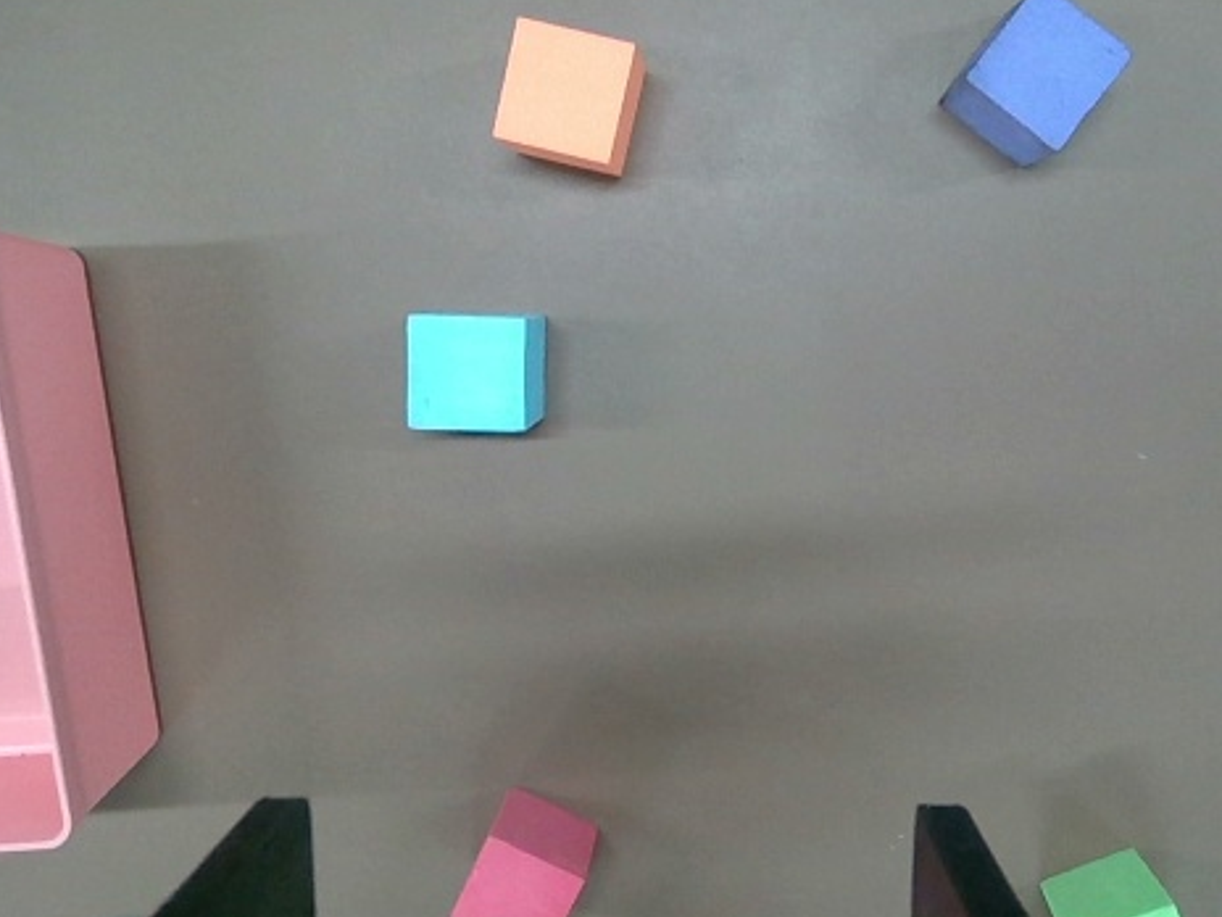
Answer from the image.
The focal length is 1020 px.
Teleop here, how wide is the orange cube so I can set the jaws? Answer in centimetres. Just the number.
7
